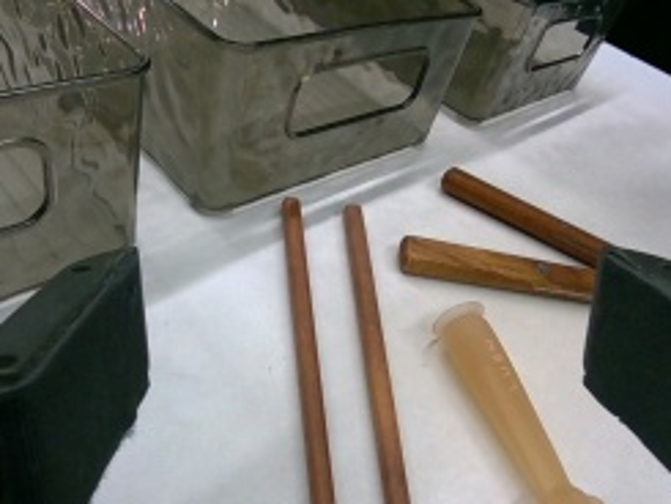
The amber handle seen at (508, 414) is at a depth of 0.195 m.
The direct distance between the surface at (417, 412) and the amber handle seen at (508, 414) works out to 0.029 m.
As the crow flies, the surface at (294, 330) to the surface at (568, 395) is 0.105 m.
Judging by eye, the surface at (12, 149) is 0.156 m from the camera.
The distance between the lens and the surface at (568, 395) is 0.223 m.
